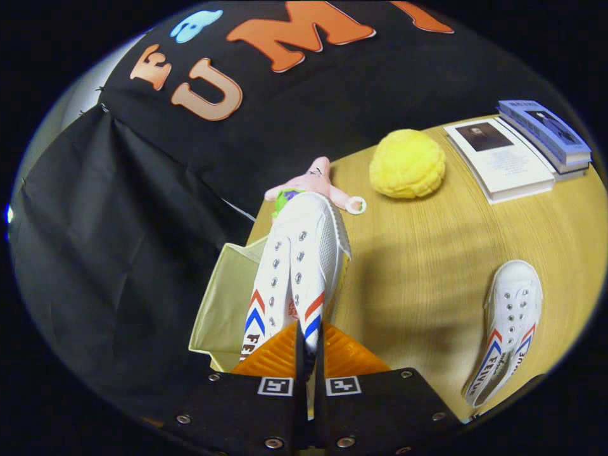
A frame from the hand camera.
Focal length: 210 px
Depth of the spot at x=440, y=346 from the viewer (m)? ~0.191 meters
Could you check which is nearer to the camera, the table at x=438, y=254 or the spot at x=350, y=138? The table at x=438, y=254
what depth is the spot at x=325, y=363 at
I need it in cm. ~8.3 centimeters
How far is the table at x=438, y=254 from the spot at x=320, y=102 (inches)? ~23.6 inches
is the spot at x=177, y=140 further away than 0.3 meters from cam Yes
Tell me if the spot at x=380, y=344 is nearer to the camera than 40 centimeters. Yes
